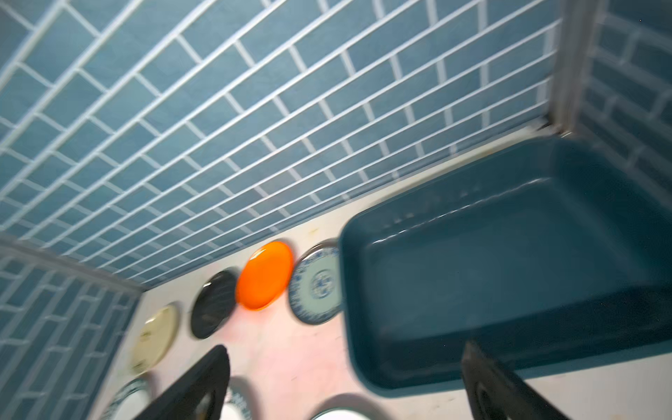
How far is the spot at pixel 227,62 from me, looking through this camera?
It's about 34.9 cm away.
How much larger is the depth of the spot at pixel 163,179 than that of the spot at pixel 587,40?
Something like 14.6 cm.
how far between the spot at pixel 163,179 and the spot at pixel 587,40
Roughly 76.1 cm in a straight line.
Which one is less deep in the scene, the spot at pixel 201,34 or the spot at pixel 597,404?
Should be the spot at pixel 597,404.
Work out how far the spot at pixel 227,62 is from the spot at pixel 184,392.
~40.5 cm
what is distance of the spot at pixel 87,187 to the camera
Somewhere near 49.0 cm.
